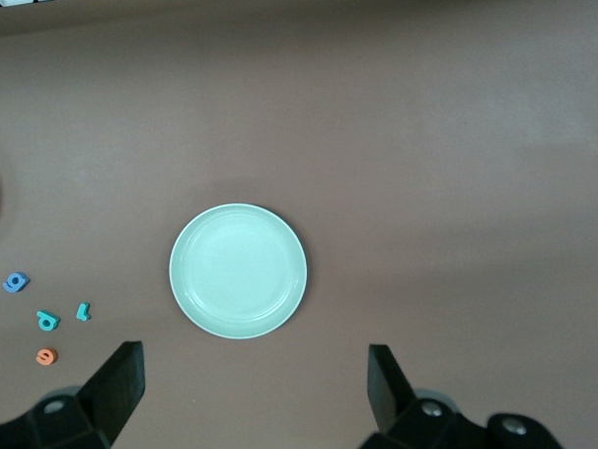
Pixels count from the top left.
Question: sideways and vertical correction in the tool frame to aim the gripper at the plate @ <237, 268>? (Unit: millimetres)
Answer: left 56 mm / down 70 mm

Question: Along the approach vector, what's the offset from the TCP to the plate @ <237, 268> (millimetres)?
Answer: 403 mm

